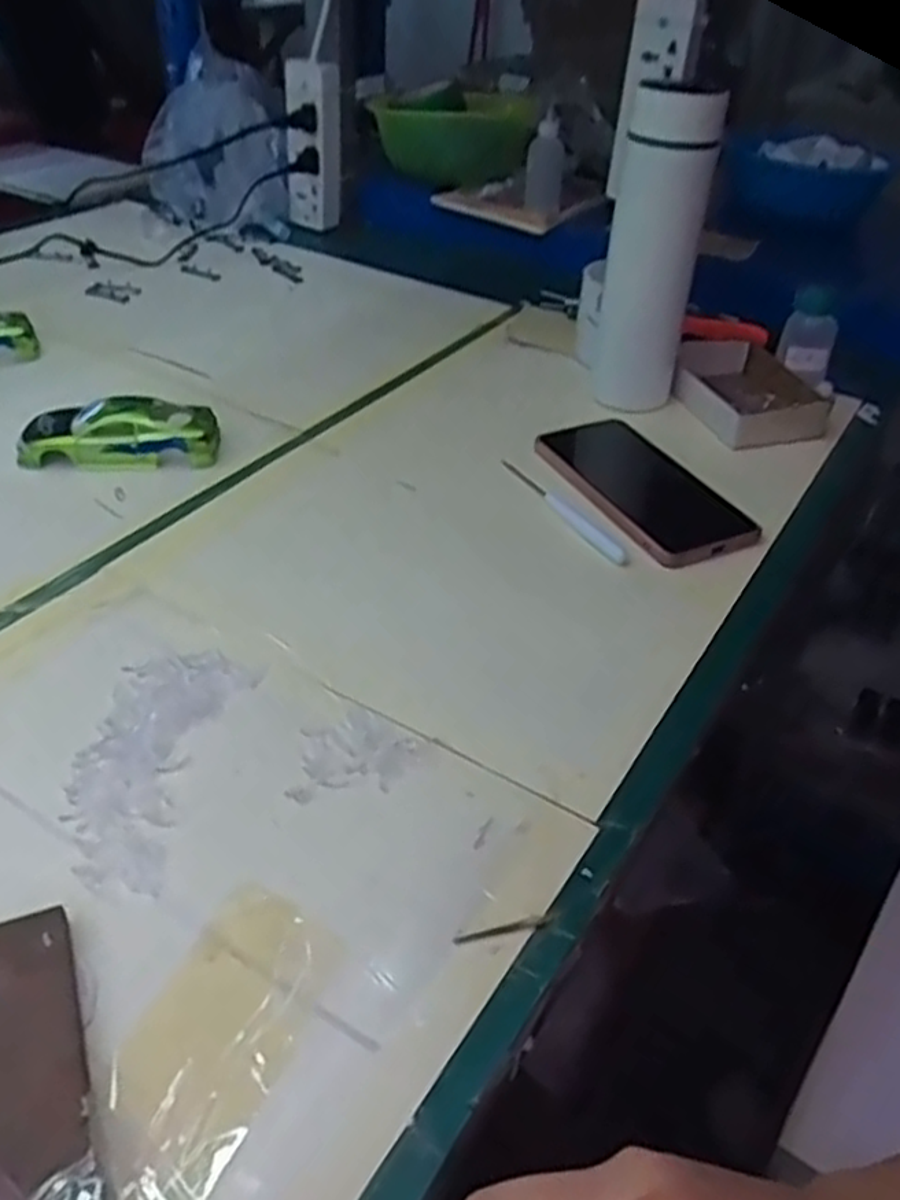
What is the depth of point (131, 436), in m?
0.622
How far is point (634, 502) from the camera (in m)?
0.641
